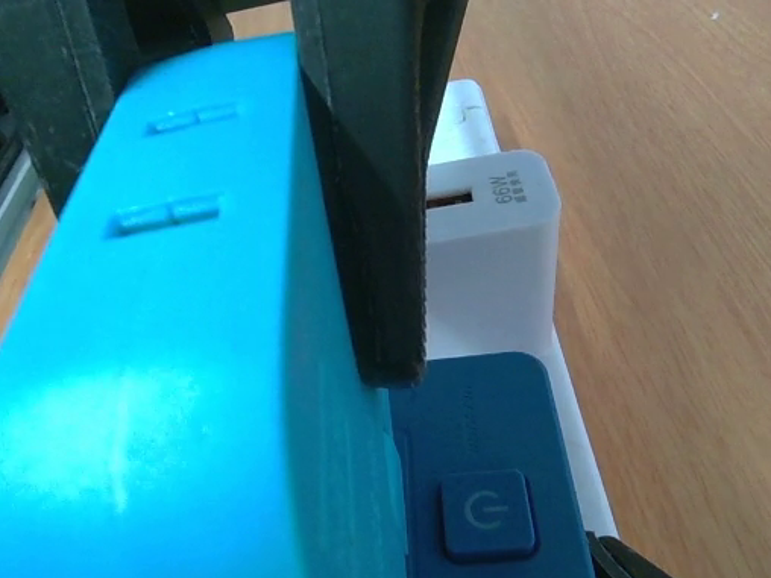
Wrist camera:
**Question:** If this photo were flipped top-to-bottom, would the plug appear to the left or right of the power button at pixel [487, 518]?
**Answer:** left

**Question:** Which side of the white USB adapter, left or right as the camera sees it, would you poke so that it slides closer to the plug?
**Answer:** right

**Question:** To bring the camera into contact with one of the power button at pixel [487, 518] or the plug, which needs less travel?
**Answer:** the plug

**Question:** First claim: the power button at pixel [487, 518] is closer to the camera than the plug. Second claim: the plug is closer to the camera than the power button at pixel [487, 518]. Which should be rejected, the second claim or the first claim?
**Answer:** the first claim

